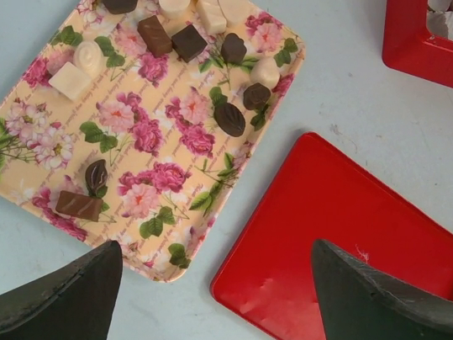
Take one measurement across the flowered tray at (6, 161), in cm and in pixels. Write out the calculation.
Real span: about 21.6 cm
Edges: (41, 51), (246, 166)
Span in the image = sqrt((246 - 41)^2 + (166 - 51)^2) = 235 px
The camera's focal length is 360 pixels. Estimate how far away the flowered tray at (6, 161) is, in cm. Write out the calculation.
Distance = focal length * real span / span in the image = 360 * 21.6 / 235 = 33.1 cm
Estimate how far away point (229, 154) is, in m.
0.364
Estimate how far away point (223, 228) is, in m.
0.355
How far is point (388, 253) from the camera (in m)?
0.390
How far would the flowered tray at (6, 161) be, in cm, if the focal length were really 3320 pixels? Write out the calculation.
Distance = focal length * real span / span in the image = 3320 * 21.6 / 235 = 305.2 cm
